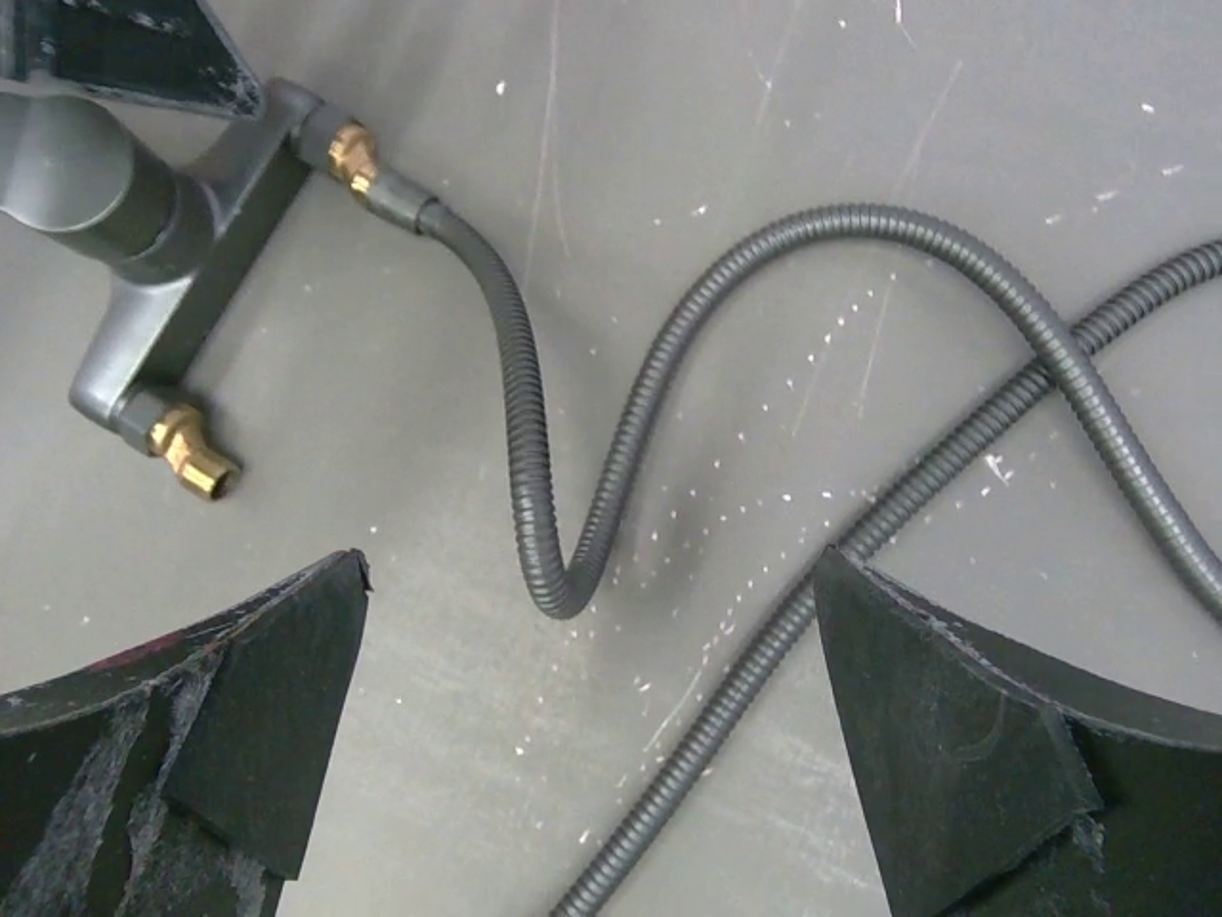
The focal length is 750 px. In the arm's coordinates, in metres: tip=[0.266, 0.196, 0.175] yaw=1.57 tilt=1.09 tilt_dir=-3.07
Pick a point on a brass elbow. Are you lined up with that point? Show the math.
Brass elbow: pixel (205, 472)
Where the gripper would land if lowered straight down: (653, 596)
Offset right in the picture ≈ -0.192 m
Offset up in the picture ≈ 0.052 m
Picture right, in the arm's axes = (cos(yaw), sin(yaw)) = (cos(1.57), sin(1.57)) = (0.001, 1.000)
Picture up, in the arm's axes = (-sin(yaw), cos(yaw)) = (-1.000, 0.001)
Move = offset right × picture right + offset up × picture up = -0.192 × (0.001, 1.000) + 0.052 × (-1.000, 0.001) = (-0.052, -0.192) m
Goal = tip + move = (0.266, 0.196) + (-0.052, -0.192) = (0.214, 0.004) m
Length of the move = √((-0.052)² + (-0.192)²) = 0.199 m
Lined up (within 0.02 m)? 0.199 ≥ 0.02, so no
